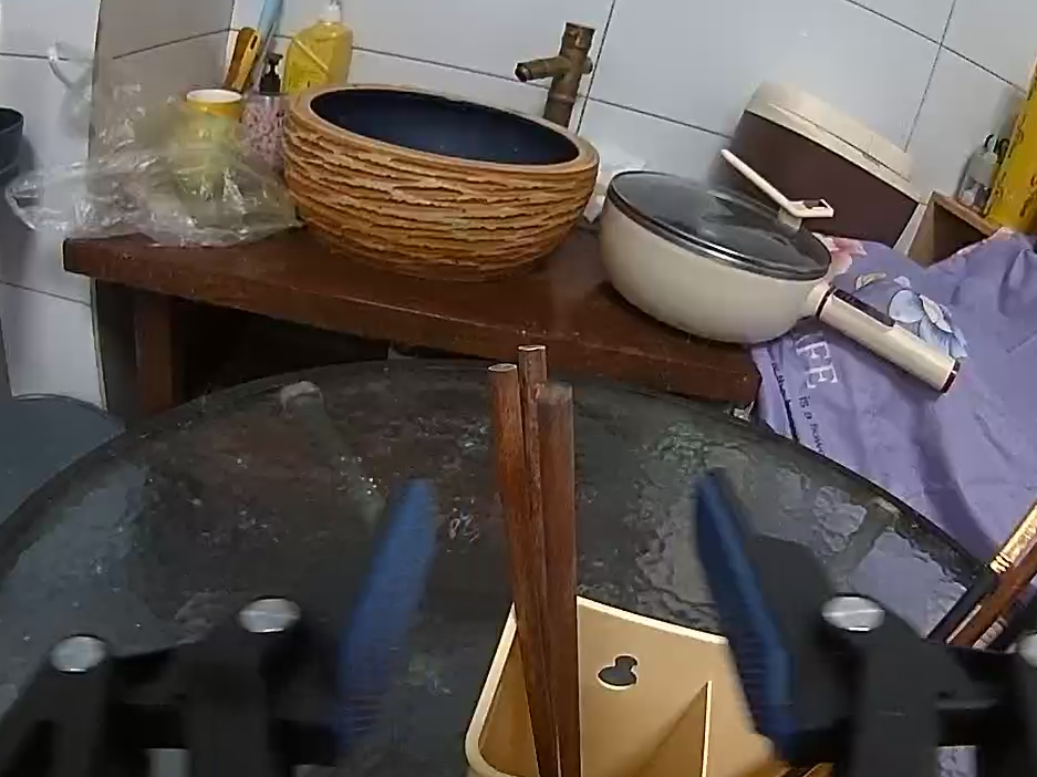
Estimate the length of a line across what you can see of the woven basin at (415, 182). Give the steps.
Physical size ≈ 33.4 cm
Edge pixels: (286, 154), (579, 218)
Size in the image = √((579 - 286)² + (218 - 154)²) = 300 px
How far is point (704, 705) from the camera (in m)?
0.198
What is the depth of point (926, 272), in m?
0.964
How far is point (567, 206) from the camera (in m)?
0.740
